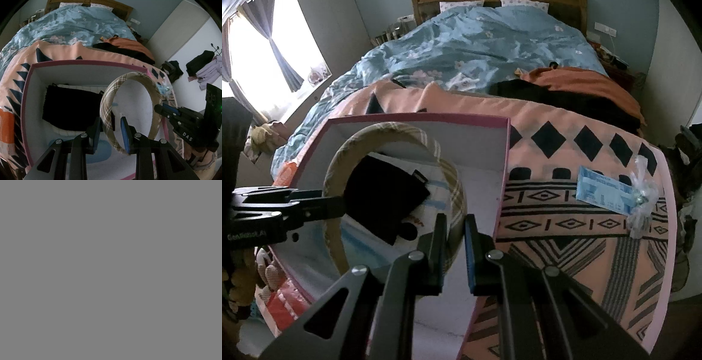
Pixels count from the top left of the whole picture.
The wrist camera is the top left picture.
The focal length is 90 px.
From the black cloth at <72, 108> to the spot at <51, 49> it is 272 mm.
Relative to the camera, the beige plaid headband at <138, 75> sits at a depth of 132 mm.
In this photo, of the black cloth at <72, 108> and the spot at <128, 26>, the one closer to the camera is the black cloth at <72, 108>.
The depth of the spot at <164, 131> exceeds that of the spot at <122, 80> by 52 mm.
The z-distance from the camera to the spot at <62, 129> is 158 mm.
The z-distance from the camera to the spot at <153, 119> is 167 mm.
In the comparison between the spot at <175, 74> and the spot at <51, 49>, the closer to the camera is the spot at <51, 49>.
